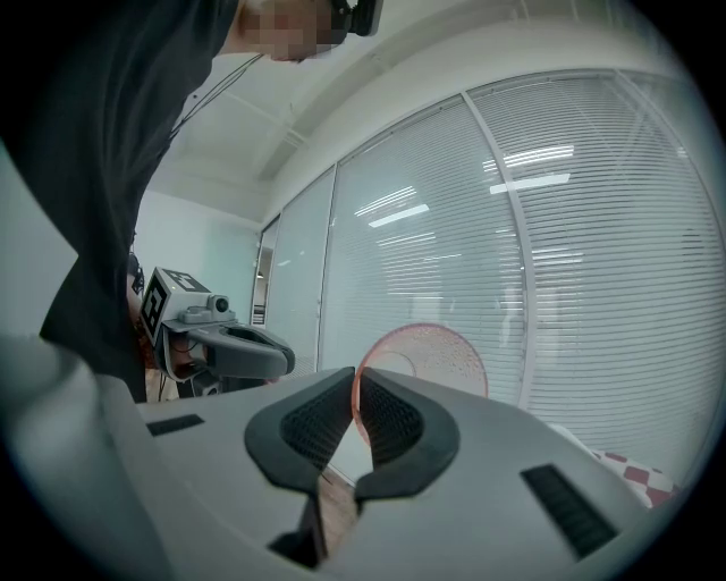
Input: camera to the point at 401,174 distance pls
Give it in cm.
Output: 87
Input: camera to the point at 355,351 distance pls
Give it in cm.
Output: 92
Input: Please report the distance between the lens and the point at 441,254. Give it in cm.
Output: 68
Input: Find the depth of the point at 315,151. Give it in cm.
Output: 169
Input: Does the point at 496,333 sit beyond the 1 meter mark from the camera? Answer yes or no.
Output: No
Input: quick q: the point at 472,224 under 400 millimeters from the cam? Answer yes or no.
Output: No
